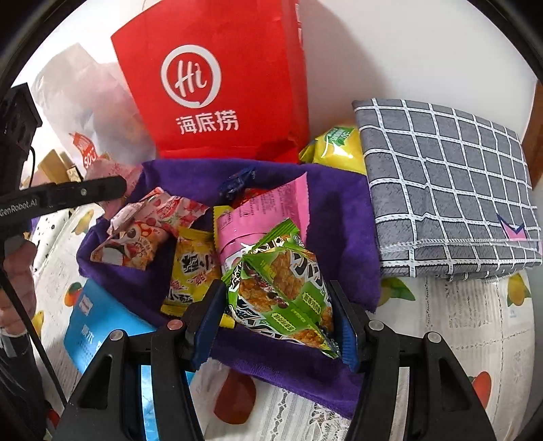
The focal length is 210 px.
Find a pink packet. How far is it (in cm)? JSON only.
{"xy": [240, 227], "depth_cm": 14.7}
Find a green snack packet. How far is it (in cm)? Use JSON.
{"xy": [278, 294], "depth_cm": 8.7}
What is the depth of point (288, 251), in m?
0.096
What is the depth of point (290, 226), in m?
0.113
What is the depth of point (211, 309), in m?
0.087
